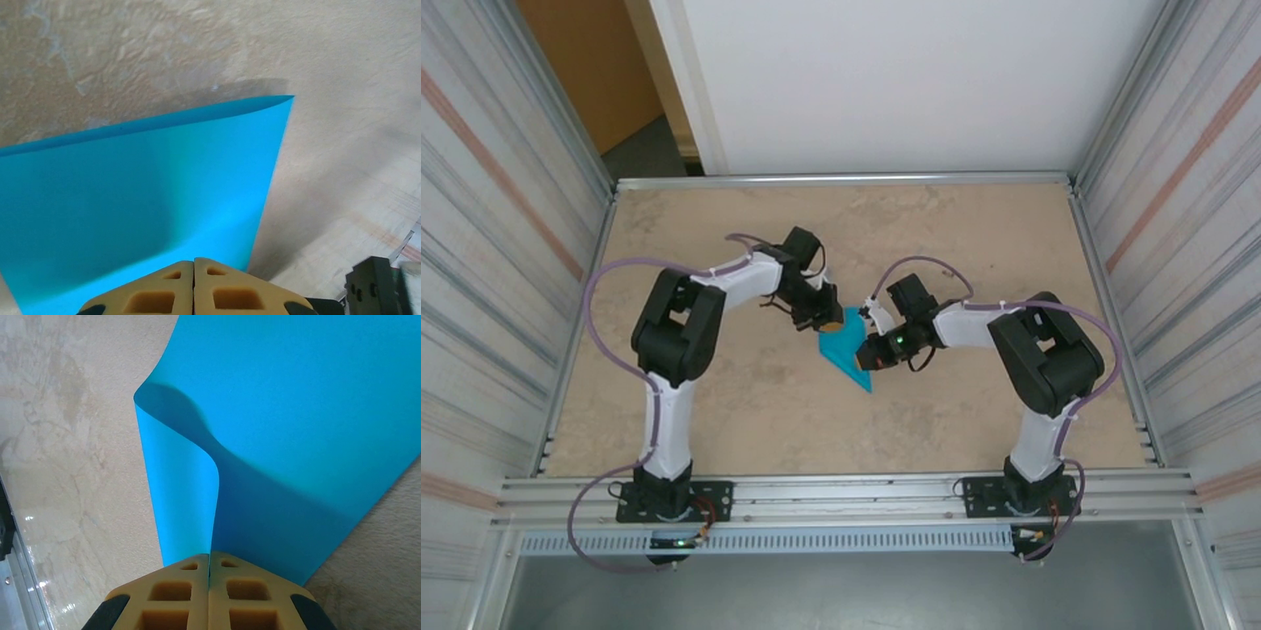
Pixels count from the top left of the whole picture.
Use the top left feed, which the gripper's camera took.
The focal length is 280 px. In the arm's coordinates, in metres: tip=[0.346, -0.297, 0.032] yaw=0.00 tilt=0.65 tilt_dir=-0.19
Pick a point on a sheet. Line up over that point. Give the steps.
Sheet: pixel (143, 207)
Where the gripper would land: (171, 247)
Error right in the image: about -0.010 m
Error up in the image: about 0.024 m
Image right, in the arm's axes = (cos(yaw), sin(yaw)) = (cos(0.00), sin(0.00)) = (1.000, 0.000)
Image up, in the arm's axes = (-sin(yaw), cos(yaw)) = (0.000, 1.000)
Move = error right * image right + error up * image up = -0.010 * (1.000, 0.000) + 0.024 * (0.000, 1.000) = (-0.010, 0.024) m
Goal = tip + move = (0.346, -0.297) + (-0.010, 0.024) = (0.336, -0.273) m
Distance to move = sqrt((-0.010)^2 + 0.024^2) = 0.026 m
Lined up already (within 0.02 m)? 0.026 >= 0.02, so no
